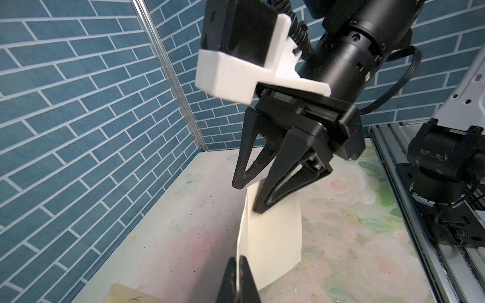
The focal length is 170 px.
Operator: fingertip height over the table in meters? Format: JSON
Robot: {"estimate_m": 0.27}
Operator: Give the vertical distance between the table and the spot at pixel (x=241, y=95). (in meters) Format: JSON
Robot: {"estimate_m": 0.33}
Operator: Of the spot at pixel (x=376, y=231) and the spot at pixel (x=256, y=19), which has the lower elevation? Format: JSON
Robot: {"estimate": "spot at pixel (x=376, y=231)"}
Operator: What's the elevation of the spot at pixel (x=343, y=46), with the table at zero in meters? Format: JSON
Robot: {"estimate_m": 0.33}
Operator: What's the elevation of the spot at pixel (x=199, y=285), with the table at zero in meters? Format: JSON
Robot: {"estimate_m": 0.00}
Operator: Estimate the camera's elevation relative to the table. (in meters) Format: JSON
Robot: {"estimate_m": 0.36}
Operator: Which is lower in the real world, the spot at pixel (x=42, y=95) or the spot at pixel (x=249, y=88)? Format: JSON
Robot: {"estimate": "spot at pixel (x=249, y=88)"}
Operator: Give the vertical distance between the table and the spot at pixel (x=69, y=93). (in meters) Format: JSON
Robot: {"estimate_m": 0.39}
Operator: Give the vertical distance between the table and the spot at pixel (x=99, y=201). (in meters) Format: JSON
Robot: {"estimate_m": 0.13}
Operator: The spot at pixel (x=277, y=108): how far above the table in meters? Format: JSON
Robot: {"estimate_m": 0.30}
